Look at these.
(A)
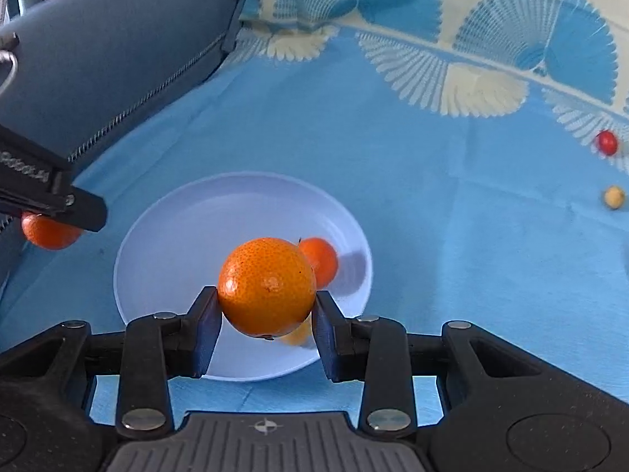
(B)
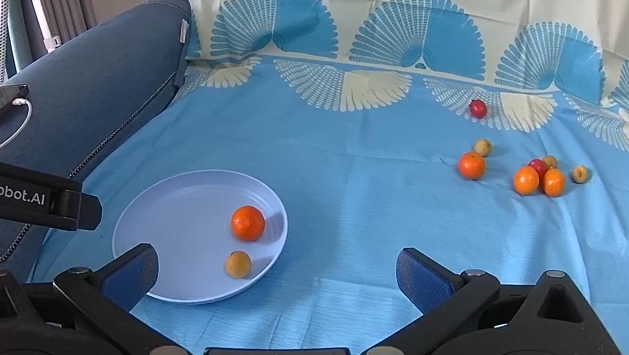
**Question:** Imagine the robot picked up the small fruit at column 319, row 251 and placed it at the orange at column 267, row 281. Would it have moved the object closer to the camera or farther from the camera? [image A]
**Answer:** Closer

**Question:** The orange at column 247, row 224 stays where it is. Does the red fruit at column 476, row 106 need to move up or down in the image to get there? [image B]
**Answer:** Down

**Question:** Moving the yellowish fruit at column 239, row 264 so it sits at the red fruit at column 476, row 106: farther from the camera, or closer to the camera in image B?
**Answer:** Farther

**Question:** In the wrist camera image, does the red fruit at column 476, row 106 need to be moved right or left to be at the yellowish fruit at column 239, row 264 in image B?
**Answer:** Left

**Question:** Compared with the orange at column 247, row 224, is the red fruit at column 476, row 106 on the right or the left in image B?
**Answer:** Right

